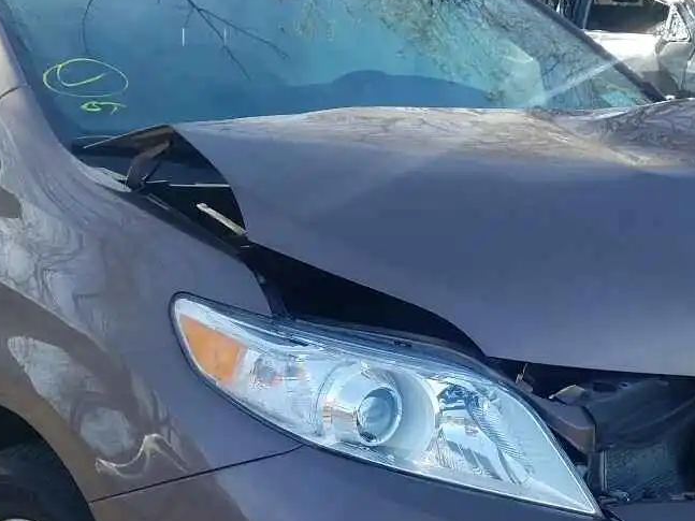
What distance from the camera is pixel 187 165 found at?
2592 mm

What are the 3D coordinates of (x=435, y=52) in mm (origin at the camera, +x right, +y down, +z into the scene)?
(214, -505, 3563)

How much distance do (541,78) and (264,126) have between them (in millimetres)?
1234

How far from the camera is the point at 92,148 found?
2.72 meters

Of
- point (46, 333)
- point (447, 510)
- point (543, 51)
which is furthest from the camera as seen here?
point (543, 51)

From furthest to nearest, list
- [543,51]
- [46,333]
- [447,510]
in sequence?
[543,51] > [46,333] > [447,510]

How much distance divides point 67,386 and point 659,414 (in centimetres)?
100

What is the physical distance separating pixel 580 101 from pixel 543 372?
142 cm

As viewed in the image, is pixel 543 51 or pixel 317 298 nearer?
pixel 317 298

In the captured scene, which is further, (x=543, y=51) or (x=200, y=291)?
(x=543, y=51)

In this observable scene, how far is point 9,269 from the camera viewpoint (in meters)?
2.62

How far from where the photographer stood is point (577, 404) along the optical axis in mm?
2283

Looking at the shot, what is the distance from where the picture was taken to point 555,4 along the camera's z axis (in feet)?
28.0

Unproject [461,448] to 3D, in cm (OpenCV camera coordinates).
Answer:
(17, 28, 215)

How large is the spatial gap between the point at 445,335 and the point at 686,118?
40.5 inches

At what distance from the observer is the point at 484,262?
228 centimetres

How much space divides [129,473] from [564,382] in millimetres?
716

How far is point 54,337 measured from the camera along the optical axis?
247 centimetres

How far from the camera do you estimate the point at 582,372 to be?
91.5 inches

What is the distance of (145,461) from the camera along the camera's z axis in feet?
7.41

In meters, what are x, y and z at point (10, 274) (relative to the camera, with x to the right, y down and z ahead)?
(-0.61, 0.03, 2.61)

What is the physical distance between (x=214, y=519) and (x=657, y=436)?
0.77 metres
